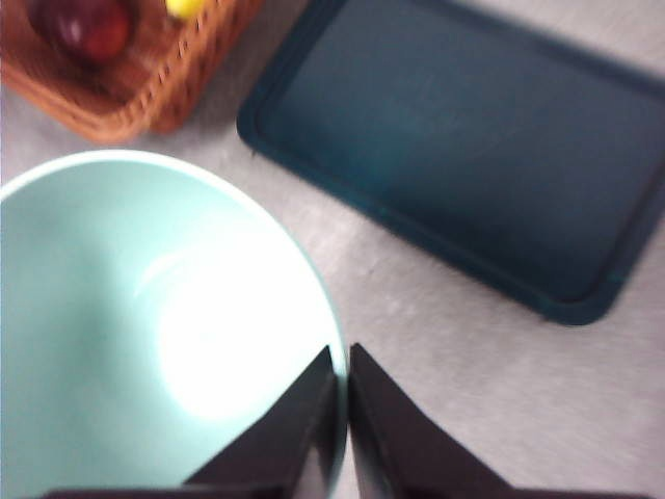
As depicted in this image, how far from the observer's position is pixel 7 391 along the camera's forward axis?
142 millimetres

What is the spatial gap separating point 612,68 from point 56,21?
1.182 ft

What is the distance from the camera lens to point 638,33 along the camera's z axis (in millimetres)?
291

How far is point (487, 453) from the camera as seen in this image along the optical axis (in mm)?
258

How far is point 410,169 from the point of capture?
299 mm

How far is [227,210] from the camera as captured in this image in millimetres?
138

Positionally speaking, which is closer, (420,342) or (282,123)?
(420,342)

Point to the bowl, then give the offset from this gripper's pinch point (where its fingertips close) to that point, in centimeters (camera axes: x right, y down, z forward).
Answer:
[136, 333], offset (-7.3, 0.0, 4.2)

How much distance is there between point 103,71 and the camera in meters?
0.361

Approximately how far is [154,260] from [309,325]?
5.8 cm

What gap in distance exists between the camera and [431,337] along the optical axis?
0.278 m

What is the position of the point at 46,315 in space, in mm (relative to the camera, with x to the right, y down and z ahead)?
(-94, 22, 150)

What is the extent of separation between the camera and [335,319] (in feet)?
0.353

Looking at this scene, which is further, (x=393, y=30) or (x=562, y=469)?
(x=393, y=30)

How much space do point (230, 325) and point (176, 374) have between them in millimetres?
26

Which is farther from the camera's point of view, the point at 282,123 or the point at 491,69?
the point at 282,123

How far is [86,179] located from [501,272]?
222 mm

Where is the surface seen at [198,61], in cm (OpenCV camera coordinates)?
(-9.4, -12.4, 31.3)
